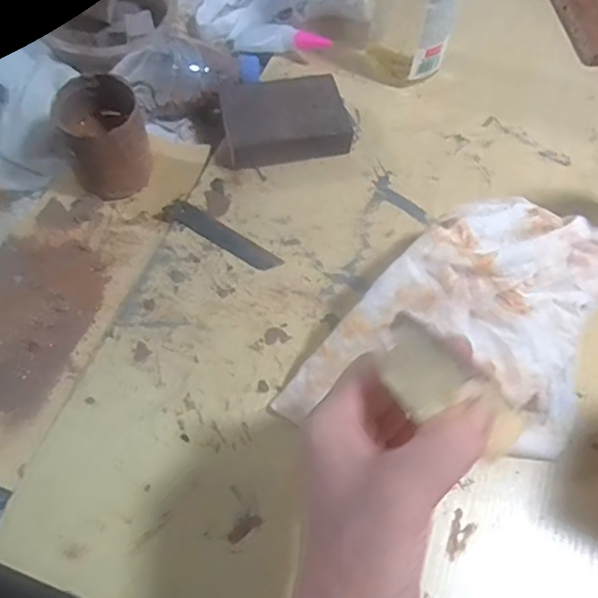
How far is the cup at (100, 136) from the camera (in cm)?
45.8
